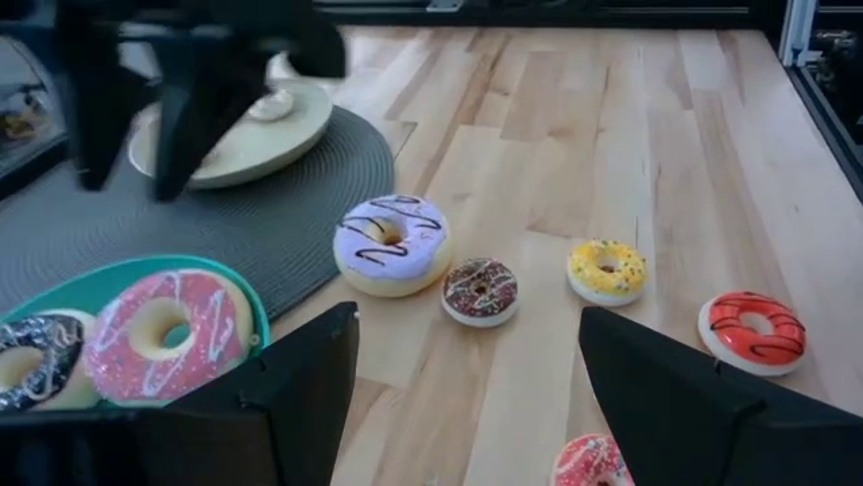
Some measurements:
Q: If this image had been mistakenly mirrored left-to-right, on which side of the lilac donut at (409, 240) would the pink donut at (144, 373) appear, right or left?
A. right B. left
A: A. right
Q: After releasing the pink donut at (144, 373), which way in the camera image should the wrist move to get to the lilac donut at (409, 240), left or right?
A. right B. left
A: A. right
